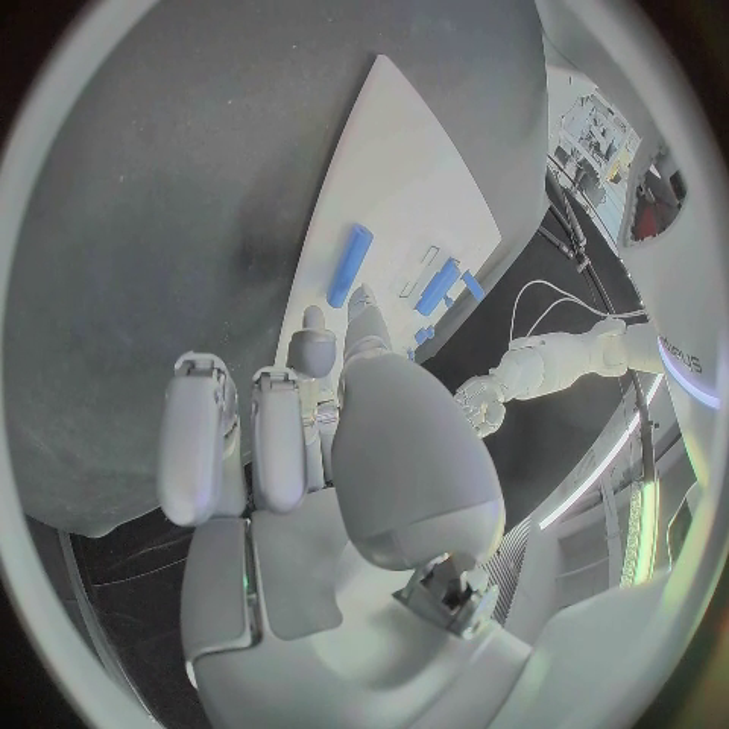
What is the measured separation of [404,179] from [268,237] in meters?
0.093

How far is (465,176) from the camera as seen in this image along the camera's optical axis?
0.464 feet

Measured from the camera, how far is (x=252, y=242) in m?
0.092

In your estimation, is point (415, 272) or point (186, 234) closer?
point (186, 234)

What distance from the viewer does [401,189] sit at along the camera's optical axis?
0.118m

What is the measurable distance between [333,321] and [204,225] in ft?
0.426

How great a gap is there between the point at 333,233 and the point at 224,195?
66mm

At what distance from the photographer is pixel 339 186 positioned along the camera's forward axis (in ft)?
0.310

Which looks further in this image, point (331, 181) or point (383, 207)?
point (383, 207)

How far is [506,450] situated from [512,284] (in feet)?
2.254

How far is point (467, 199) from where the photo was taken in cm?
16.6

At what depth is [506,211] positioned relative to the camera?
0.245 m

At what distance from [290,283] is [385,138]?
93 millimetres

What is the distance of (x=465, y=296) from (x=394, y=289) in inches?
13.87

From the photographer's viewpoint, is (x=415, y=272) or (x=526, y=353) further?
(x=526, y=353)

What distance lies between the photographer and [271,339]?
0.515ft

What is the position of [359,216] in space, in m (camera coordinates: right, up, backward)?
(0.002, 0.075, -0.118)

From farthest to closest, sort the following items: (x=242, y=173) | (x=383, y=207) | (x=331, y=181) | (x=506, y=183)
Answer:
(x=506, y=183) > (x=383, y=207) > (x=331, y=181) > (x=242, y=173)

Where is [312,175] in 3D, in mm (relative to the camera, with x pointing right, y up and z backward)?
(-23, 76, -85)

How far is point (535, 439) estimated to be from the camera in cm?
77.3

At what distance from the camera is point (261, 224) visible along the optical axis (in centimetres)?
8.8

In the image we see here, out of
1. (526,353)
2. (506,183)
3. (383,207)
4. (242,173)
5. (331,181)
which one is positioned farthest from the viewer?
(526,353)

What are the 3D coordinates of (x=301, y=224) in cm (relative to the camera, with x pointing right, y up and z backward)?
(-3.1, 6.3, -10.4)
